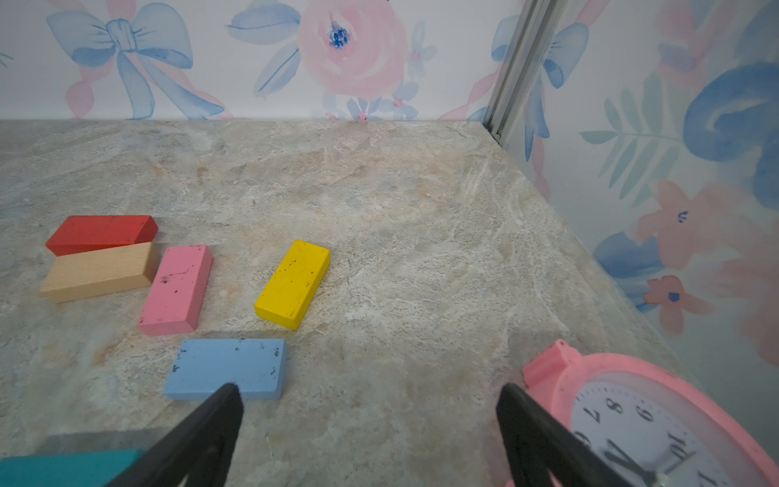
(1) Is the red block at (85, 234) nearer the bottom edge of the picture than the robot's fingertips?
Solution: no
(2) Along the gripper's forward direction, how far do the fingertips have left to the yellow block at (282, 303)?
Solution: ~0.084 meters
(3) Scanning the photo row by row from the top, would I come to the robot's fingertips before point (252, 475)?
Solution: yes
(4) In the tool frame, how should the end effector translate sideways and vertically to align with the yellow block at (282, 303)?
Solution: 0.062 meters left and 0.027 meters down
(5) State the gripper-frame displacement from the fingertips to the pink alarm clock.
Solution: 0.149 meters right, 0.057 meters down and 0.025 meters forward
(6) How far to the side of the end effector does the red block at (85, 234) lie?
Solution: 0.221 meters left
